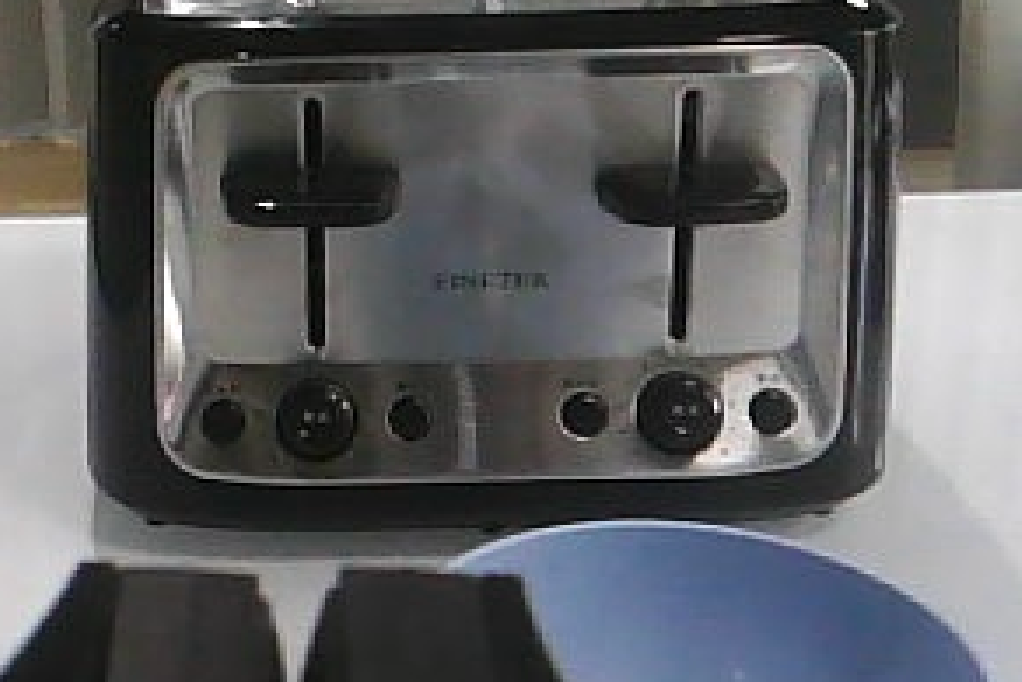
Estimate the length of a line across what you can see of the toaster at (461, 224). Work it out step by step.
Actual size ≈ 25.1 cm
Edge pixels: (88, 231), (893, 216)
Size in pixels = √((893 - 88)² + (231 - 216)²) = 805 px
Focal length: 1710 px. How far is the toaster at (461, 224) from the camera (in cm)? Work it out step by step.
Distance from the camera = focal length × actual size / size in pixels = 1710 × 25.1 / 805 = 53.3 cm
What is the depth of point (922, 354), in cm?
72.3
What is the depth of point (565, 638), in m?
0.450
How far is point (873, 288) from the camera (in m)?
0.543
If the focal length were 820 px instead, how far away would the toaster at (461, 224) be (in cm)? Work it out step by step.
Distance from the camera = focal length × actual size / size in pixels = 820 × 25.1 / 805 = 25.6 cm
